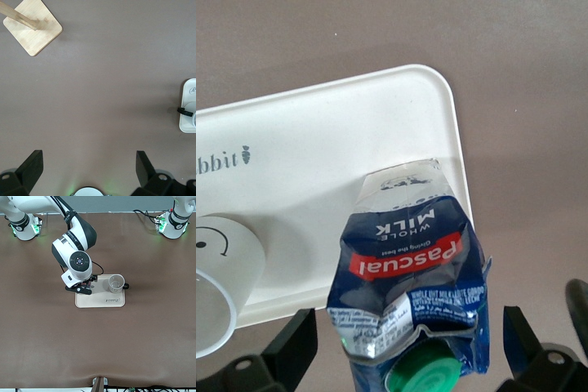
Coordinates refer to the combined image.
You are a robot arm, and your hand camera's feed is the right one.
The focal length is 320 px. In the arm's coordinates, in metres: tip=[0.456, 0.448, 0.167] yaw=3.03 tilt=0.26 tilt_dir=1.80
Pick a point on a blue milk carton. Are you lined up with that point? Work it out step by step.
Blue milk carton: at (407, 261)
Spot straight below the gripper: (409, 312)
Gap right in the image ~ 0.000 m
Gap up in the image ~ 0.033 m
Image right, in the arm's axes = (cos(yaw), sin(yaw)) = (cos(3.03), sin(3.03)) = (-0.994, 0.111)
Image up, in the arm's axes = (-sin(yaw), cos(yaw)) = (-0.111, -0.994)
Move = gap right * image right + gap up * image up = 0.000 * (-0.994, 0.111) + 0.033 * (-0.111, -0.994) = (-0.004, -0.033) m
New position = tip + move = (0.456, 0.448) + (-0.004, -0.033) = (0.452, 0.415) m
Length of the move = sqrt((-0.004)**2 + (-0.033)**2) = 0.033 m
Lined up (within 0.02 m)? 0.033 >= 0.02, so no
